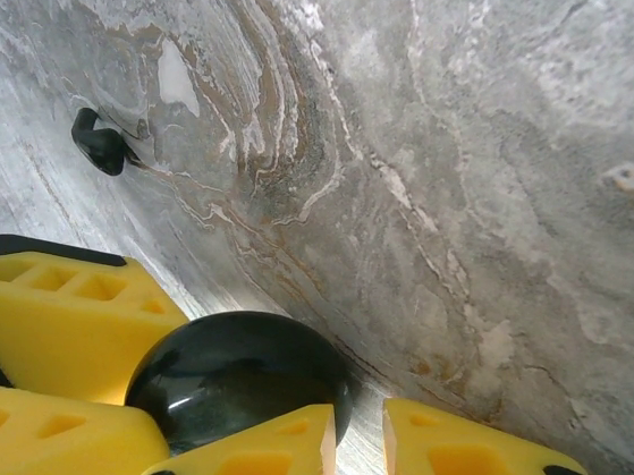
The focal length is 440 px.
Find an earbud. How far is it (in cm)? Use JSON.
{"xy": [100, 141], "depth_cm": 15.0}
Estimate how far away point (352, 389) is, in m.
0.109
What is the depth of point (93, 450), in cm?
7.4
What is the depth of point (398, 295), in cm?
8.6
